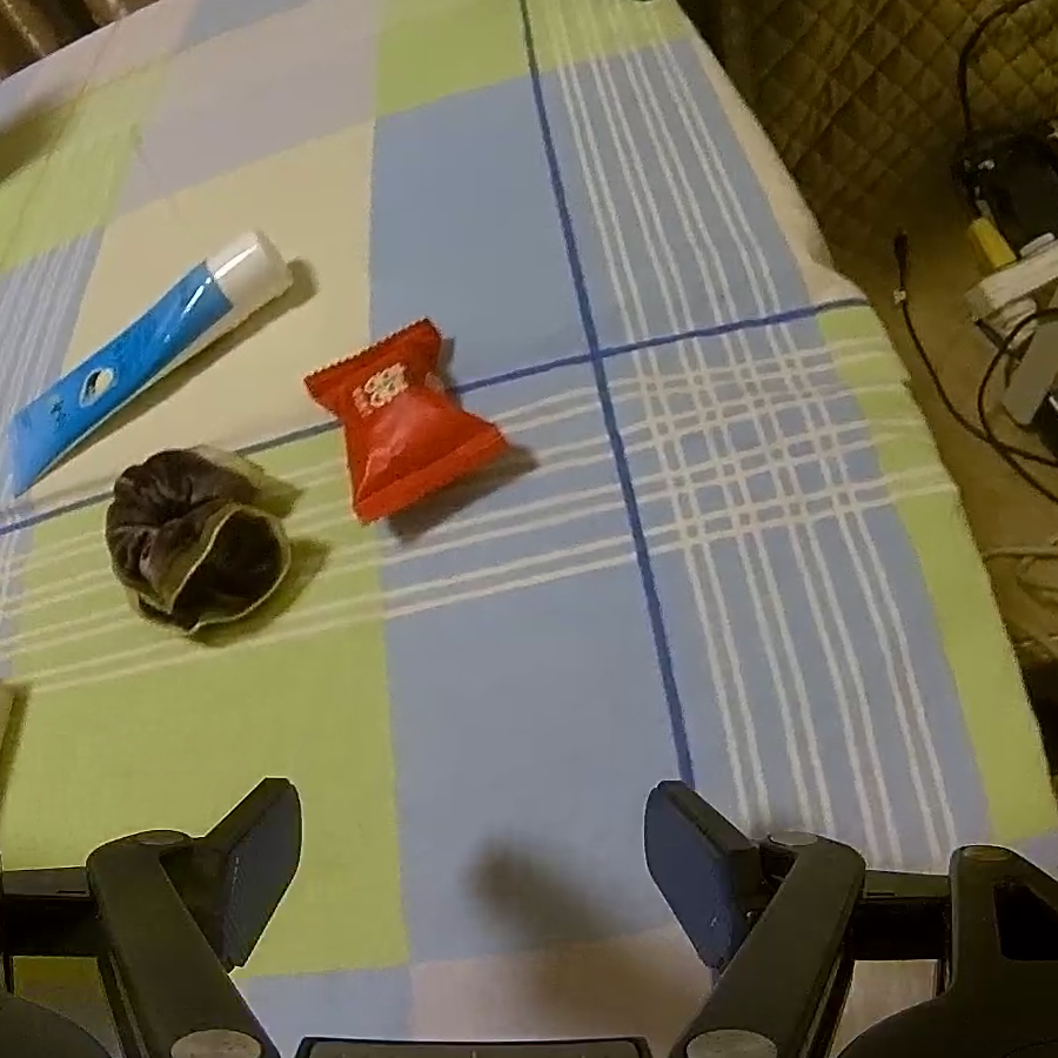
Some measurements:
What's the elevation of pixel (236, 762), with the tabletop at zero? It's 0 centimeters up.
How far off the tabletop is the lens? The camera is at 22 centimeters.
